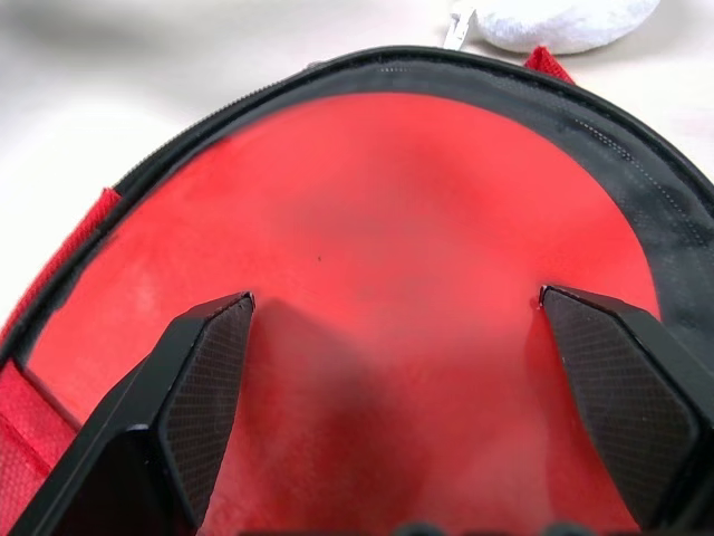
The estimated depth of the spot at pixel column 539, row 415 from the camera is 9 cm.
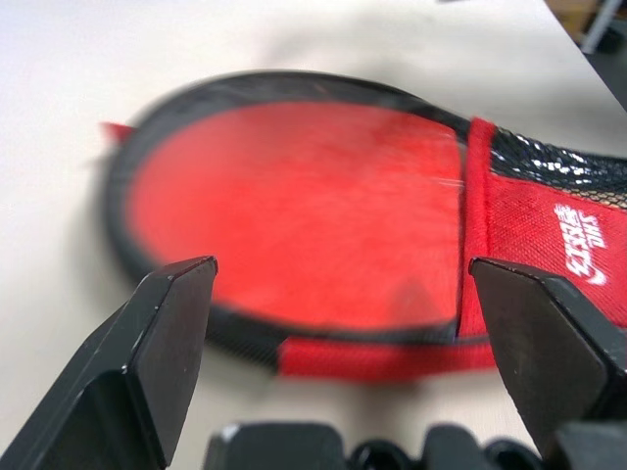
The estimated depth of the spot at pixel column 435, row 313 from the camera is 12 cm.
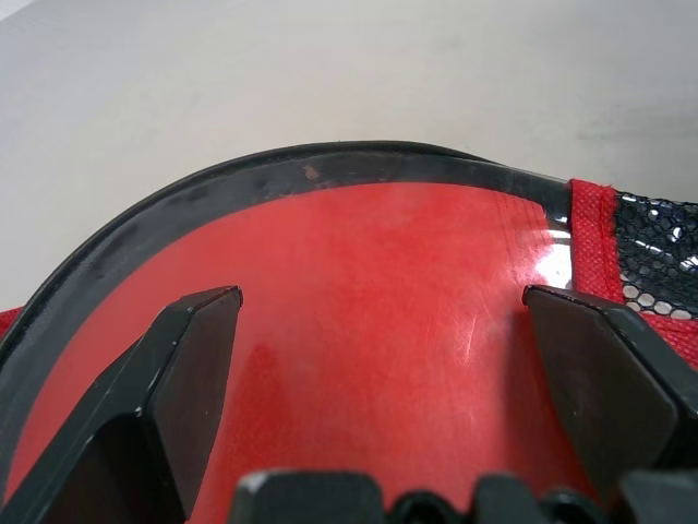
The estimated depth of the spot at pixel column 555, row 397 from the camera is 9 cm.
